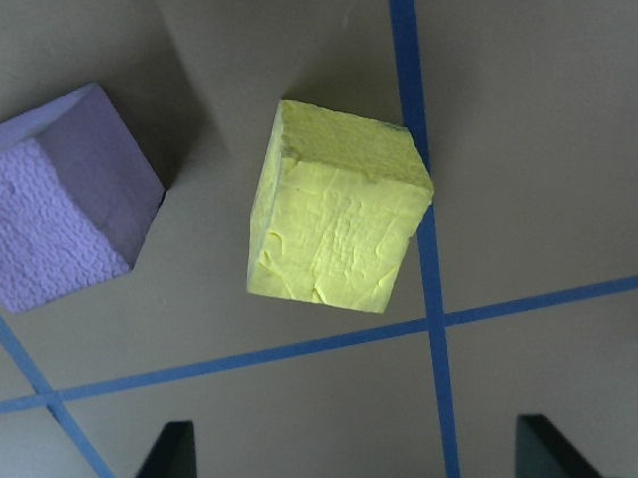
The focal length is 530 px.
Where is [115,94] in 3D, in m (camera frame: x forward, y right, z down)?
(0.225, -0.088, -0.062)

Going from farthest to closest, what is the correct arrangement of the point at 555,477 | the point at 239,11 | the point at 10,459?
the point at 10,459 → the point at 239,11 → the point at 555,477

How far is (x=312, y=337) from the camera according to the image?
0.308 metres

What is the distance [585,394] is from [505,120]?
0.694 ft

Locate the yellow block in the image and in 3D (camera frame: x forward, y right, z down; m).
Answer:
(338,206), at (0.189, 0.007, -0.012)

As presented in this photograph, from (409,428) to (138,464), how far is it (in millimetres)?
189

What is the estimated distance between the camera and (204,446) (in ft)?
1.171

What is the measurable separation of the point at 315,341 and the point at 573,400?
0.604 feet

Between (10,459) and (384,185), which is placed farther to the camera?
(10,459)

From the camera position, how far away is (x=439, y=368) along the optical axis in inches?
12.90

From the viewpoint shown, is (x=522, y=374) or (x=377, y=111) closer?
(x=377, y=111)

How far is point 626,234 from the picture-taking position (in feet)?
0.923

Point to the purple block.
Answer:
(48,200)

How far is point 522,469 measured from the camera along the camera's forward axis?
142 mm

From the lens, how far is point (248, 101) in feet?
0.756

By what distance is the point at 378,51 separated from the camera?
22.2cm

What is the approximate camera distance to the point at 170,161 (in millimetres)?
243

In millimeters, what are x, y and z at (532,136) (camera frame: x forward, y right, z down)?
(248, 101, -48)

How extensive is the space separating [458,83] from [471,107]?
0.043 feet
